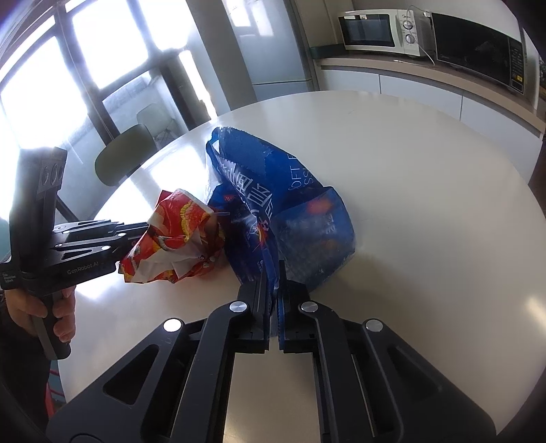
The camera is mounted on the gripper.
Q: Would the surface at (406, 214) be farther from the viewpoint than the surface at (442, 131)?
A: no
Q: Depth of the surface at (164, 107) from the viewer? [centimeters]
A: 180.0
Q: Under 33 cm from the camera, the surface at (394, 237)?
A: yes
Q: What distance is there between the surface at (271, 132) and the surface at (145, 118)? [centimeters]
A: 211.9
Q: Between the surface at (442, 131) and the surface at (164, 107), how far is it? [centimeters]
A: 233.6
